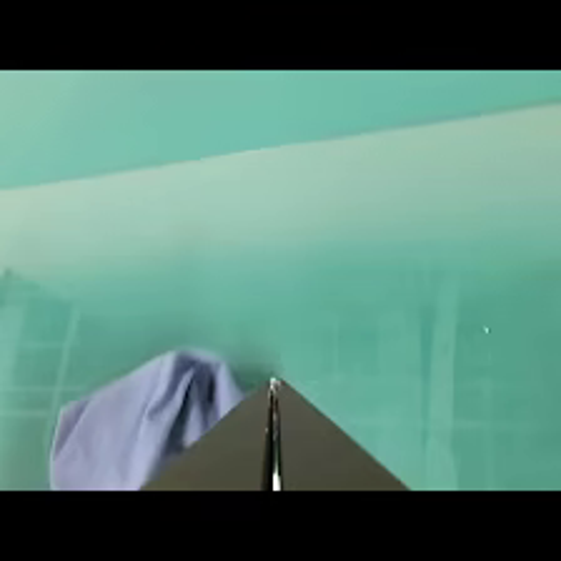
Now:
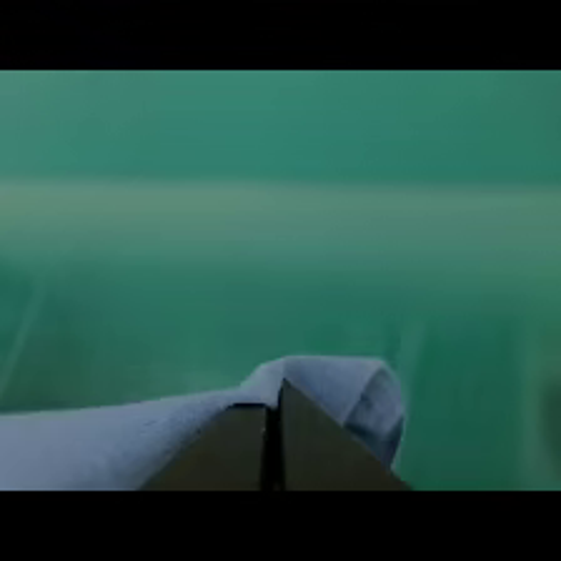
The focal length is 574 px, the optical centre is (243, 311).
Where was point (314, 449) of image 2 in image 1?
on the gripper
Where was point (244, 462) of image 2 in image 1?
on the gripper
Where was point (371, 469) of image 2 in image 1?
on the gripper
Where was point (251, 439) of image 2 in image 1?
on the gripper
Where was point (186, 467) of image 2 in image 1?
on the gripper
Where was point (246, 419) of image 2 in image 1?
on the gripper
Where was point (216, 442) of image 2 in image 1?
on the gripper
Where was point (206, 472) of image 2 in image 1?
on the gripper
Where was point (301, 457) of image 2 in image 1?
on the gripper
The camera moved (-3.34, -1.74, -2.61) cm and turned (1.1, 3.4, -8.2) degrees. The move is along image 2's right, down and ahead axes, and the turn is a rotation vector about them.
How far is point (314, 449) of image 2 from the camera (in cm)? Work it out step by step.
Same point in image 1: it moves with the camera, so can't triangulate
Estimated depth ≈ 11.9 cm
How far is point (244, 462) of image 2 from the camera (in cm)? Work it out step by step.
Same point in image 1: it moves with the camera, so can't triangulate
Estimated depth ≈ 11.6 cm
